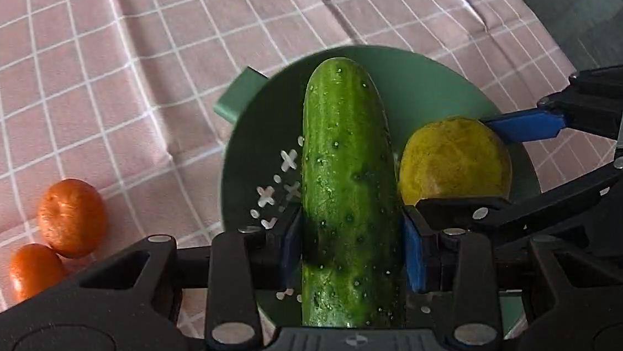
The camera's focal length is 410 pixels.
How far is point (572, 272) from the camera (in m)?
0.081
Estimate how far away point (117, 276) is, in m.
0.076
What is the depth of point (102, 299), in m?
0.061
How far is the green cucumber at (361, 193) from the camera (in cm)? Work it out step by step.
True size ~ 3.3 cm
Edge pixels: (301, 193), (398, 193)
Size in pixels = 398 - 301 = 97 px
Depth = focal length * true size / size in pixels = 410 * 3.3 / 97 = 13.9 cm
